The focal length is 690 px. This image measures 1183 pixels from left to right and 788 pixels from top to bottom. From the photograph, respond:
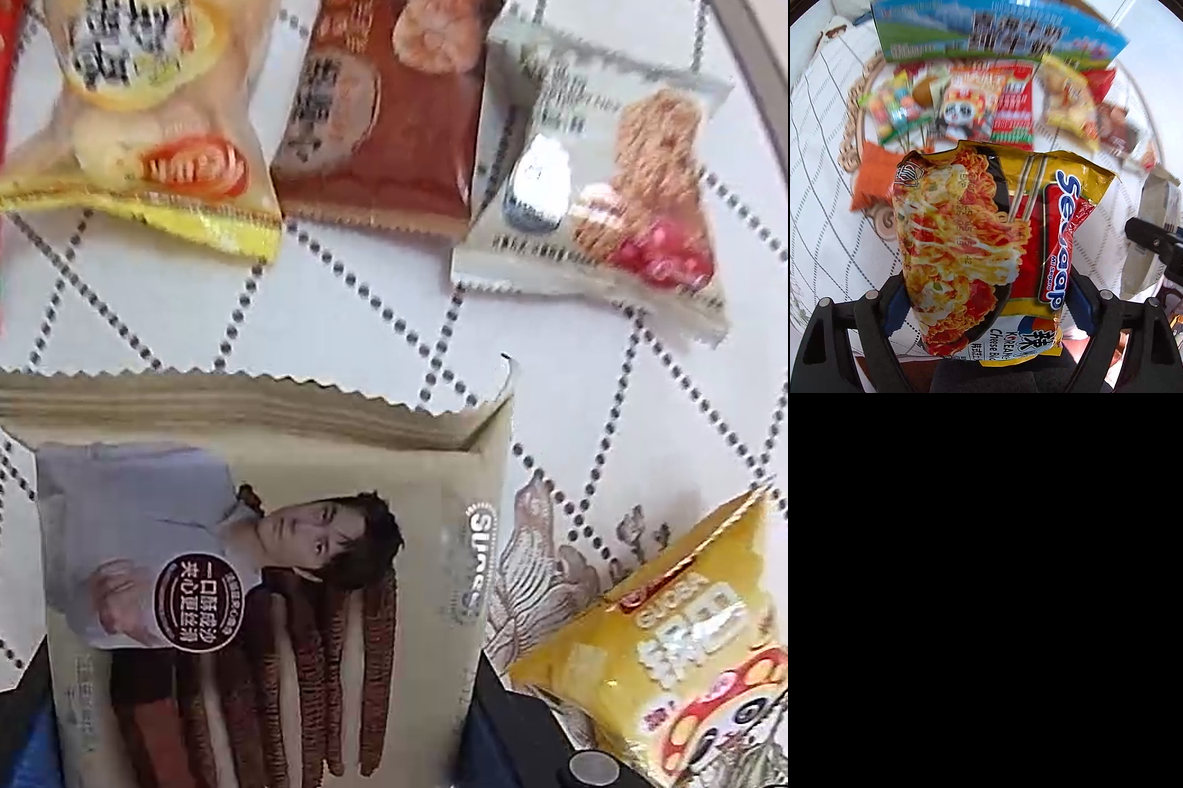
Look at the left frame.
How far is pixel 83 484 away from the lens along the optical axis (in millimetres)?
79

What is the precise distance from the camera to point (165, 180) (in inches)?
7.70

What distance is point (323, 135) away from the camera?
0.678 feet

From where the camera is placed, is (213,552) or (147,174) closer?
(213,552)

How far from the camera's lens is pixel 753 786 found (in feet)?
0.656

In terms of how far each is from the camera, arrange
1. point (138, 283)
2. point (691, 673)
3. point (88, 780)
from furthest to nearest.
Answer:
point (138, 283), point (691, 673), point (88, 780)

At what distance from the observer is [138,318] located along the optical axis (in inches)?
7.93

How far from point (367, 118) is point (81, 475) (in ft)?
0.534

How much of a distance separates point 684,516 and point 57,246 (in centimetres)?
21.7

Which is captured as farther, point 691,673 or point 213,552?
point 691,673

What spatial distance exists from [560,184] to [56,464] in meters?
0.168

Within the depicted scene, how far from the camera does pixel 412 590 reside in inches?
3.36

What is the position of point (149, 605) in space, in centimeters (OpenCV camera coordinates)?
(-3.0, 2.6, 7.9)

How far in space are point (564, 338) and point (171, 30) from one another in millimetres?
156

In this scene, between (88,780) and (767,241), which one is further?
(767,241)

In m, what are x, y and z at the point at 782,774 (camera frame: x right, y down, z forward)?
(0.154, 0.133, 0.201)

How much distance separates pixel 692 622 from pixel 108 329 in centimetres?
19.6

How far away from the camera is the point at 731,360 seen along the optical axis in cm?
20.8

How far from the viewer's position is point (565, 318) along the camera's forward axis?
0.673 feet

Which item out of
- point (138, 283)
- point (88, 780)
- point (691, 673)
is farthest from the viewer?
point (138, 283)

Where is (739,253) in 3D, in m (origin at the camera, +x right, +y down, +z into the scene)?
(0.119, -0.049, 0.212)

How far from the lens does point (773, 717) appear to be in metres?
0.201

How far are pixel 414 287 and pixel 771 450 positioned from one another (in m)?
0.130
